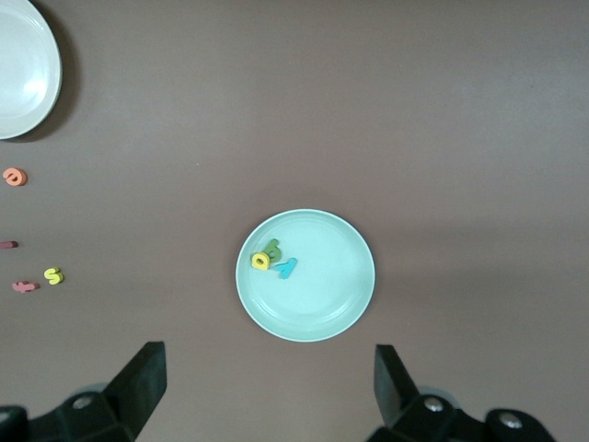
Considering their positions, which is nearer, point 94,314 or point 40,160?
point 40,160

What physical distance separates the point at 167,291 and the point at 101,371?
182 mm

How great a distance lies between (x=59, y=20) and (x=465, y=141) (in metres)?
0.577

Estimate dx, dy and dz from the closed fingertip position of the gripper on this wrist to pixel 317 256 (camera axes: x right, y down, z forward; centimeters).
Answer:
(4.2, -1.0, 36.0)

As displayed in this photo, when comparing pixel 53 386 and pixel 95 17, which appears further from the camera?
pixel 53 386

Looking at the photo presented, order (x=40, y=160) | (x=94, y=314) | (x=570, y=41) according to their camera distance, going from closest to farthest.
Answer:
(x=570, y=41) → (x=40, y=160) → (x=94, y=314)

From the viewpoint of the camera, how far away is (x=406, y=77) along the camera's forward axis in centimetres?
48.0

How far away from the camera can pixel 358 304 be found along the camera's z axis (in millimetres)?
520

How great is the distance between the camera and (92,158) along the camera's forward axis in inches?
20.04

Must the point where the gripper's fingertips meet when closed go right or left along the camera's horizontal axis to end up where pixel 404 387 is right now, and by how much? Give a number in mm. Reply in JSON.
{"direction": "right", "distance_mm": 46}

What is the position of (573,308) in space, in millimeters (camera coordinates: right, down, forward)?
(418, 129, 532)

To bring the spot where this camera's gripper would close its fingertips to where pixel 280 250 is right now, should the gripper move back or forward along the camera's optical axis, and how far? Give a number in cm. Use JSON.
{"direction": "forward", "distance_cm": 35.7}

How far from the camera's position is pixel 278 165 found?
505mm

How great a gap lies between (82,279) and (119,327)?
93mm

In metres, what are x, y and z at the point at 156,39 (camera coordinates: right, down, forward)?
(-0.189, -0.248, 0.478)

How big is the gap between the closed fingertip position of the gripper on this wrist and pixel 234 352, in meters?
0.429

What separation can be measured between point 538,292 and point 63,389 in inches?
30.15

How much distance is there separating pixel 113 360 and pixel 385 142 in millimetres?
538

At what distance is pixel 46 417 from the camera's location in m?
0.104

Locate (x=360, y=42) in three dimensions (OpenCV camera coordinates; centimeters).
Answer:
(8.5, -24.0, 47.3)

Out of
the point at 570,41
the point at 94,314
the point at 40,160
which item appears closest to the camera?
the point at 570,41

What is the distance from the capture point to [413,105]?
486 mm

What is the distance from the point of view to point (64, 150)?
508 mm

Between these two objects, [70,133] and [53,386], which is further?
[53,386]

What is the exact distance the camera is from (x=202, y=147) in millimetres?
503

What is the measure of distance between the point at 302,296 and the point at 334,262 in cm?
7.0

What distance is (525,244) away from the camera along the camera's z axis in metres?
0.517
